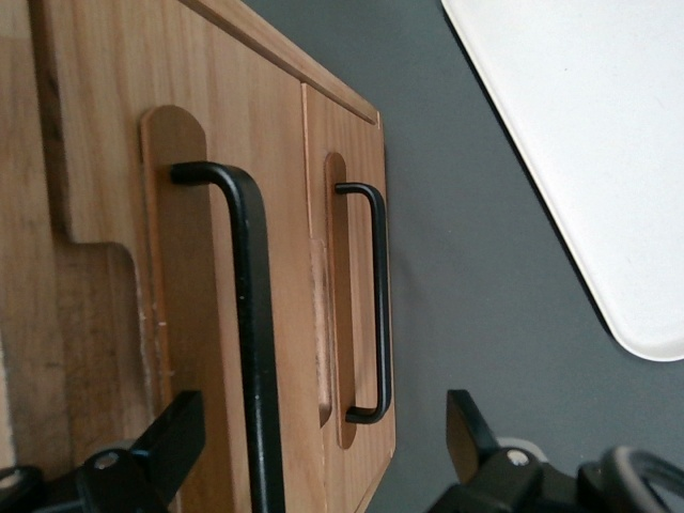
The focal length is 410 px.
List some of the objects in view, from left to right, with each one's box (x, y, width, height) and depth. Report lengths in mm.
- wooden cabinet: [0, 0, 394, 512]; 124 mm
- white tray: [442, 0, 242, 361]; 330 mm

